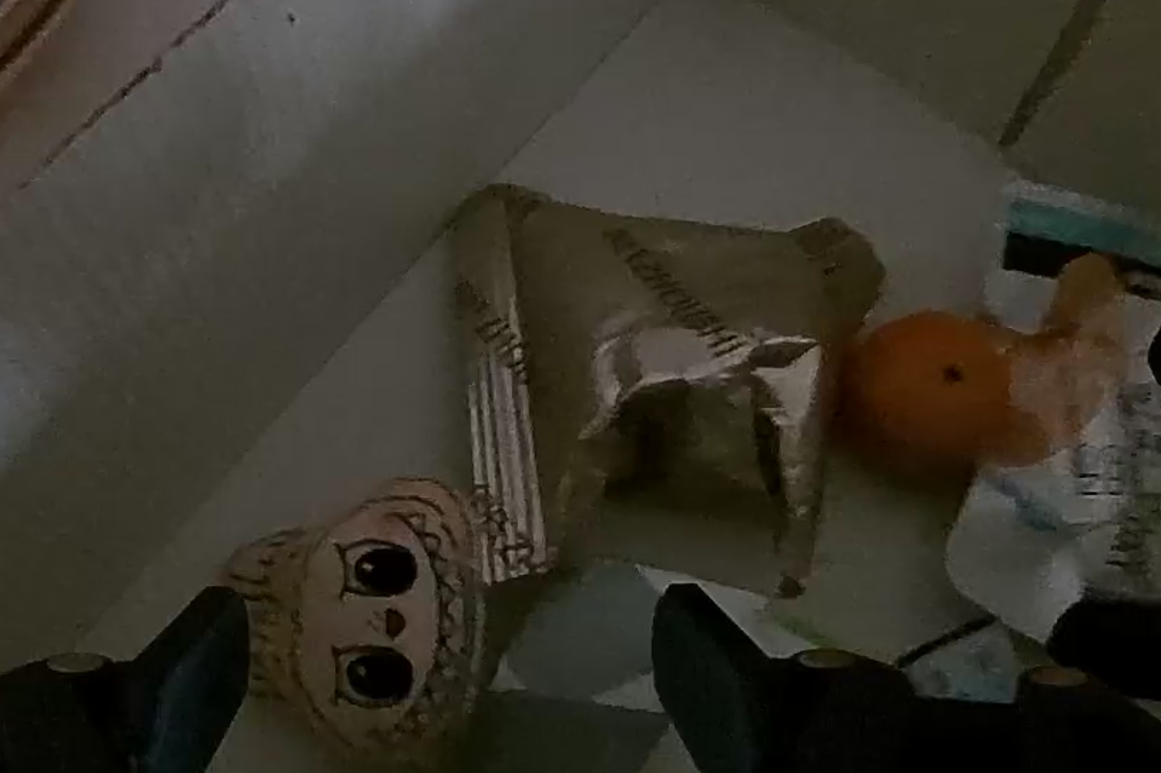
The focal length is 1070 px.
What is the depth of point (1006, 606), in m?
0.196
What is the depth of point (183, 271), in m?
0.177
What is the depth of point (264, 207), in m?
0.187
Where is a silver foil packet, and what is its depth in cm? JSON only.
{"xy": [649, 385], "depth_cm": 18.9}
